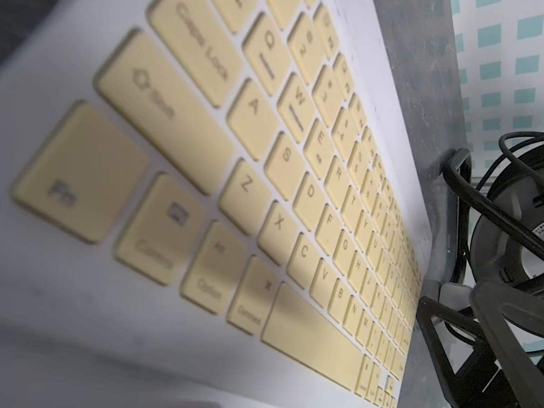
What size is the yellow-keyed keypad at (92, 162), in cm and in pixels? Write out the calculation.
True size ≈ 2.4 cm
Endpoints: (51, 220), (117, 128)
Apparent size = √((117 - 51)² + (220 - 128)²) = 113 px
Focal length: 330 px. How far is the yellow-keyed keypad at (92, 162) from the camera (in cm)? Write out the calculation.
Distance = focal length × true size / apparent size = 330 × 2.4 / 113 = 7.0 cm
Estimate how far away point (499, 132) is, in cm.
51.3
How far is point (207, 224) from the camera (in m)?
0.101
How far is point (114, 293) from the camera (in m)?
0.083
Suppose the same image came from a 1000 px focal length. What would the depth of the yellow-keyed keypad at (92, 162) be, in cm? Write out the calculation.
Distance = focal length × true size / apparent size = 1000 × 2.4 / 113 = 21.2 cm
